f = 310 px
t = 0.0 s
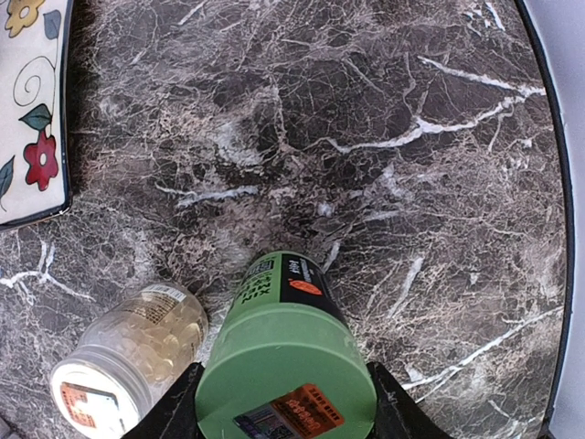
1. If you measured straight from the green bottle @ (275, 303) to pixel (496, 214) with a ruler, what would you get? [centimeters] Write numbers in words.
seventeen centimetres
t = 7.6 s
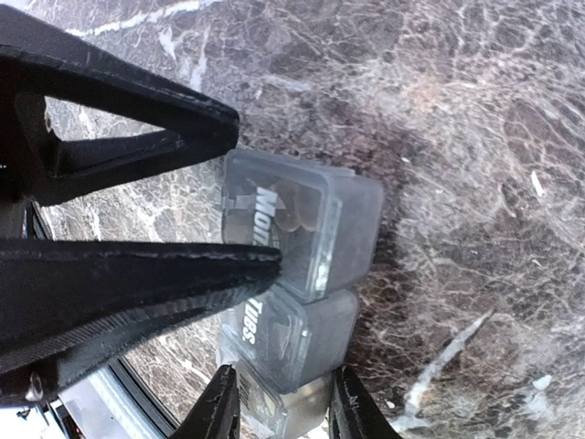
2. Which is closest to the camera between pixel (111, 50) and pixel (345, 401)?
pixel (345, 401)
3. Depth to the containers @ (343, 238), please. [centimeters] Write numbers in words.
seven centimetres
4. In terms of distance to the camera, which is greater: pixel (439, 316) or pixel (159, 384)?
pixel (159, 384)
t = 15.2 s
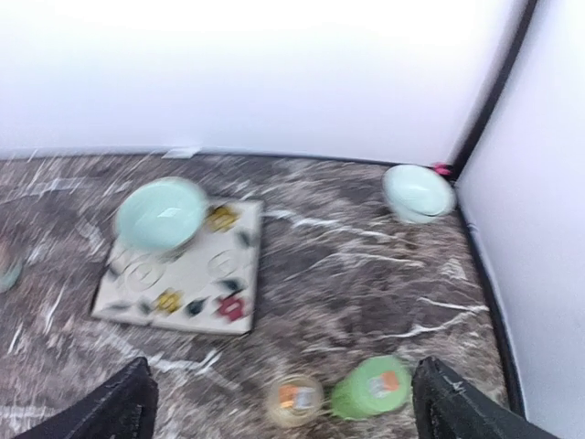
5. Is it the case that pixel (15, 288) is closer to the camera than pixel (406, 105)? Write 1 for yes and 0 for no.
1
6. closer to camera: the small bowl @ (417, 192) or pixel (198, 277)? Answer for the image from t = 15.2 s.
pixel (198, 277)
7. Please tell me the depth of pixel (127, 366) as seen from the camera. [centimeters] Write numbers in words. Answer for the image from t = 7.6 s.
nineteen centimetres
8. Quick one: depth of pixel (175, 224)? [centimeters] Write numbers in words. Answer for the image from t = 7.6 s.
thirteen centimetres
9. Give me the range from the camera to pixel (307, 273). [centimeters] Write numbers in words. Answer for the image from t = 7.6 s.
seven centimetres
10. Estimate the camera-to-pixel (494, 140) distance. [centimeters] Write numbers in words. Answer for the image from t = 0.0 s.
seventeen centimetres
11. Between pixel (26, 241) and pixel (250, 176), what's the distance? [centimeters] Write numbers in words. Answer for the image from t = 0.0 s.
seventeen centimetres
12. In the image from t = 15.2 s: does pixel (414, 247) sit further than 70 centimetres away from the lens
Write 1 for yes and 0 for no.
0
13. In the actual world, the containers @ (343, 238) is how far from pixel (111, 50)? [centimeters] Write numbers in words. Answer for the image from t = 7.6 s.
seventeen centimetres
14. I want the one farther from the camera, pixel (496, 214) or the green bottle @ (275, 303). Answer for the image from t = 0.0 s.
pixel (496, 214)
